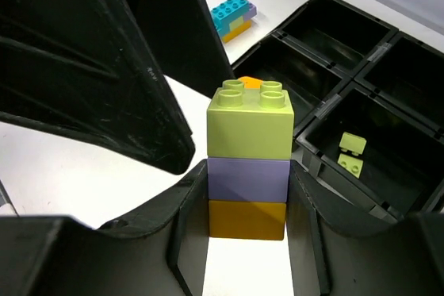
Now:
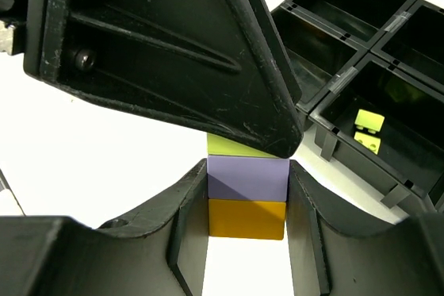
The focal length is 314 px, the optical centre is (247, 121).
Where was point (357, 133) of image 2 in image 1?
[341, 155]
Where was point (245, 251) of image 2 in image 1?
[235, 266]
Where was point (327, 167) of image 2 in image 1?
hidden
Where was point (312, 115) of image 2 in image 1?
[299, 139]
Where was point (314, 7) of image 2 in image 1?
[305, 35]
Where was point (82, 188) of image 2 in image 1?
[80, 203]
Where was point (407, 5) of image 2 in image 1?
[388, 37]
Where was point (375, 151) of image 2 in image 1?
[357, 174]
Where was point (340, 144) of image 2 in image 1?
[324, 166]
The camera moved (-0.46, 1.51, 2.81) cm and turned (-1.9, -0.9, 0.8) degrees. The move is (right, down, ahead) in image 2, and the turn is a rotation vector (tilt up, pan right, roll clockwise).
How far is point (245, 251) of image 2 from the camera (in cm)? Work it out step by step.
In image 1: (235, 266)
Lens distortion: small
Corrected for the turn = (235, 266) rotated by (1.9, 0.9, -0.8) degrees = (242, 254)
Parallax in x = 242 − 245 = -3 px, too small to triangulate
Estimated depth ≈ 36.3 cm
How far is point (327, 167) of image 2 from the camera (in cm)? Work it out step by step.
In image 1: hidden, so can't triangulate
Estimated depth ≈ 40.0 cm
